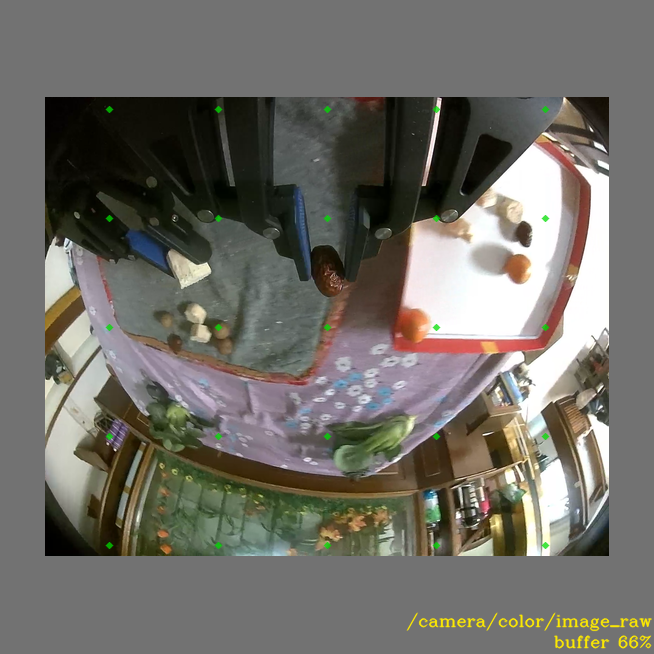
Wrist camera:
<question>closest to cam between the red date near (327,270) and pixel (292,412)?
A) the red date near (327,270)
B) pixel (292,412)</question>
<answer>A</answer>
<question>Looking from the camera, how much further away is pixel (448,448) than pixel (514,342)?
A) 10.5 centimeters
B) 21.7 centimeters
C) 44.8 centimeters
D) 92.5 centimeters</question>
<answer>D</answer>
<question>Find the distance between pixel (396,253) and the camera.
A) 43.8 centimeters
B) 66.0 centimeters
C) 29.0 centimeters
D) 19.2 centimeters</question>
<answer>D</answer>
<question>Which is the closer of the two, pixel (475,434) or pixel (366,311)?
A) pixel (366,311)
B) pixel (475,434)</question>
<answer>A</answer>
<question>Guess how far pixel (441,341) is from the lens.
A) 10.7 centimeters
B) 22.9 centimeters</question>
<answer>B</answer>
